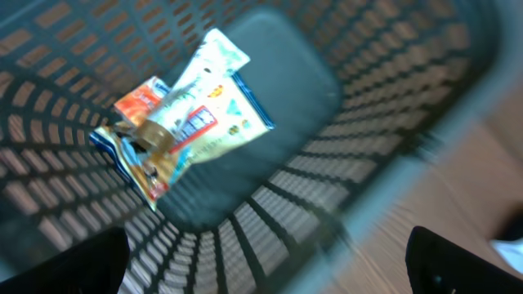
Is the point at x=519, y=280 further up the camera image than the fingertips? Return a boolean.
false
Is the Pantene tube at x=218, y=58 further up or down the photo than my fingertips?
up
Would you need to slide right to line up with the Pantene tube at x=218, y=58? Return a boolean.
false
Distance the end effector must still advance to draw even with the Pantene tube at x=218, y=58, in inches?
about 13.7 inches
